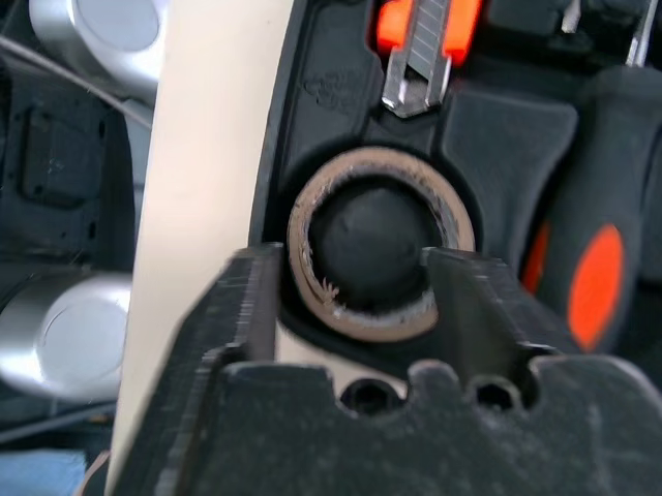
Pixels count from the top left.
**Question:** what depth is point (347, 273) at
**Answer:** 0.115 metres

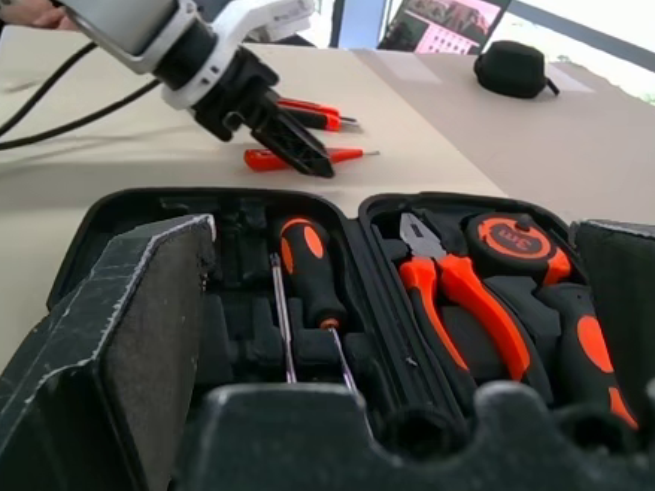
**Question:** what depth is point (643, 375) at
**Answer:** 0.080 metres

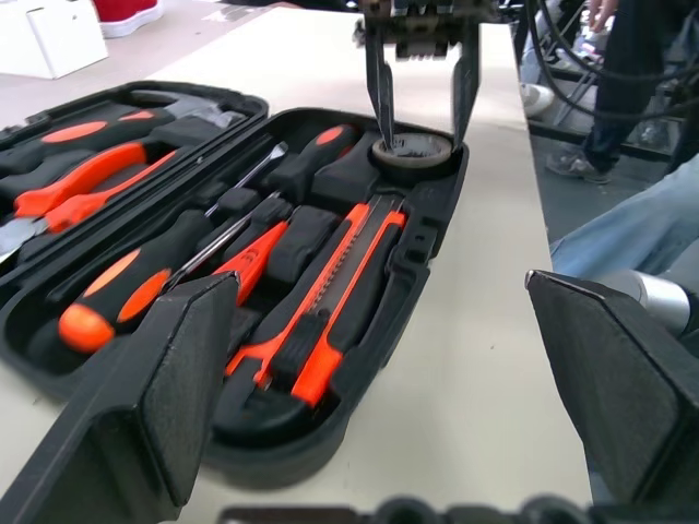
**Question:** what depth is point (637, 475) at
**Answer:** 0.065 metres

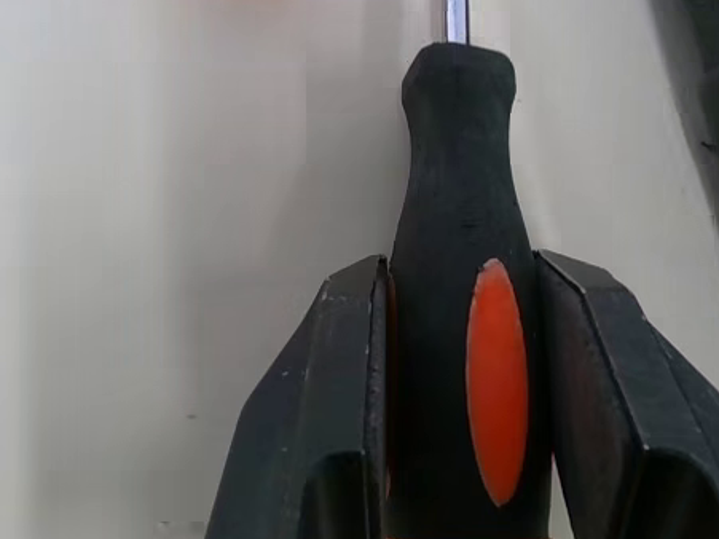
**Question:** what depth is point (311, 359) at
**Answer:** 0.069 metres

